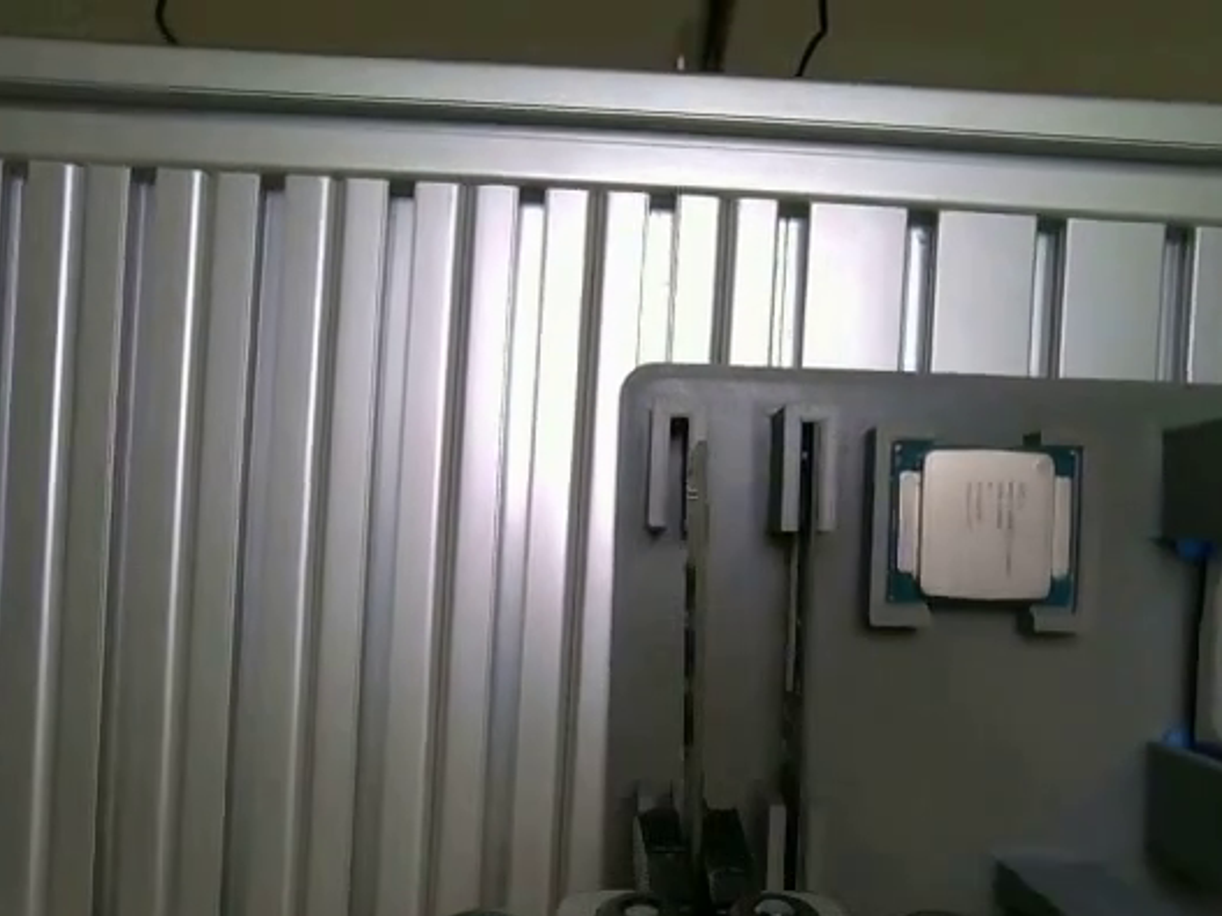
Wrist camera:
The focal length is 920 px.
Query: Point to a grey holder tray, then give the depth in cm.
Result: (x=914, y=745), 26.9cm
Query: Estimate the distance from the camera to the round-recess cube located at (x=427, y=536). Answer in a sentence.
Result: This photo doesn't show any round-recess cube.
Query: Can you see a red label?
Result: nope
